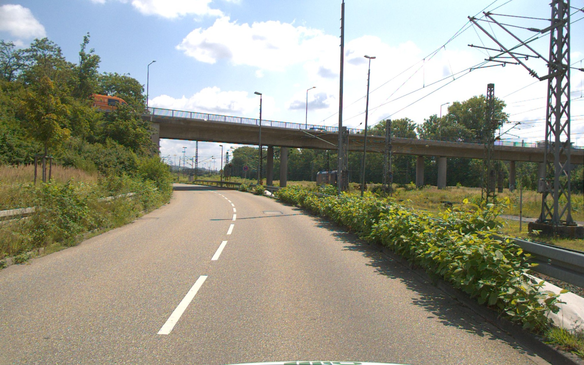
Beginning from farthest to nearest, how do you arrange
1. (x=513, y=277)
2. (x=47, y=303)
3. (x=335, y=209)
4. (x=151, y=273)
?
(x=335, y=209) → (x=151, y=273) → (x=47, y=303) → (x=513, y=277)

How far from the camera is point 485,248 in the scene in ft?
18.2

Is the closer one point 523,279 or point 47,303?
point 523,279

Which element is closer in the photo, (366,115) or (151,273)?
(151,273)

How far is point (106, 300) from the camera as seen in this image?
6.25 m

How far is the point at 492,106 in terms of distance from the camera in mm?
38119

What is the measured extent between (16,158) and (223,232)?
27.6 m

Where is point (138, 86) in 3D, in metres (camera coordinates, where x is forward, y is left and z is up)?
(72.76, 23.49, 13.08)

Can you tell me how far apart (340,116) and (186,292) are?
711 inches

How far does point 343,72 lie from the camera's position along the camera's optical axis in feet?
77.4

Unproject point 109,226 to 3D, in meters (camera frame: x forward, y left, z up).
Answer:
(14.19, 5.42, -1.29)

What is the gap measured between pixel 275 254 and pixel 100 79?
63421mm

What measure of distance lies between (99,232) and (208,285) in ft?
24.5

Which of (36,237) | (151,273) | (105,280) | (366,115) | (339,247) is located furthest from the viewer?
(366,115)

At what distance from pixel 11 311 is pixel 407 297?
489cm

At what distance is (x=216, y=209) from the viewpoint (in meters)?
24.2

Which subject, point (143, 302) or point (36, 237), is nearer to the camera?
point (143, 302)

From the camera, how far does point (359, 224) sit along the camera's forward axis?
1248cm

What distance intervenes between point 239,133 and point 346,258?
58.2 meters

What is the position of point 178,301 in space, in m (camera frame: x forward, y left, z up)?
(6.04, 1.45, -1.43)

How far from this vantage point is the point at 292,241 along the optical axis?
12.2 m

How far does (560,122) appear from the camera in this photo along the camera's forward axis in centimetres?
1762

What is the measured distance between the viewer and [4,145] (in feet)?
114
